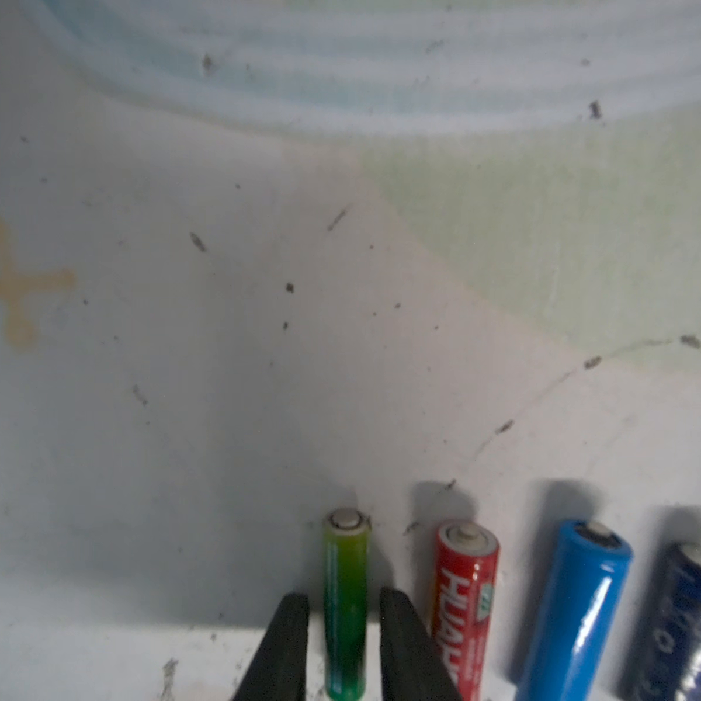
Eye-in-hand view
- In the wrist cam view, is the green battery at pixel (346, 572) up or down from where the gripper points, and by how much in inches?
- 0.5 in up.
